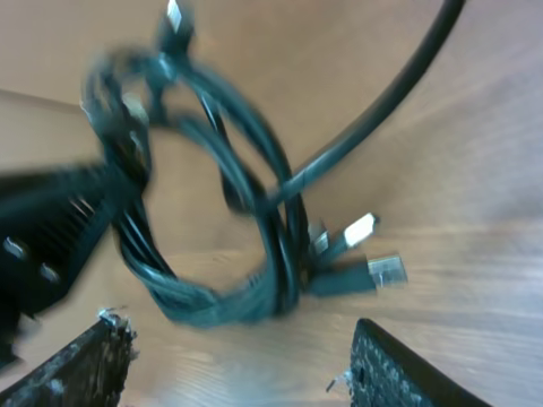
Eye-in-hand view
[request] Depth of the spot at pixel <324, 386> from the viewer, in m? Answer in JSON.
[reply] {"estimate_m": 0.400}
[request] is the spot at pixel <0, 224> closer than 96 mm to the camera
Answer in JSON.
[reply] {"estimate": false}
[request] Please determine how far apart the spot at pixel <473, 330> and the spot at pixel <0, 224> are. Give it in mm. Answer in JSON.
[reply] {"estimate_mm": 324}
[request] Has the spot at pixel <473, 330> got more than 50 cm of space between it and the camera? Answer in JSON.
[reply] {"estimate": false}
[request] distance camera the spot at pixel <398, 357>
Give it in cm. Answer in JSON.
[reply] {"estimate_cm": 7.4}
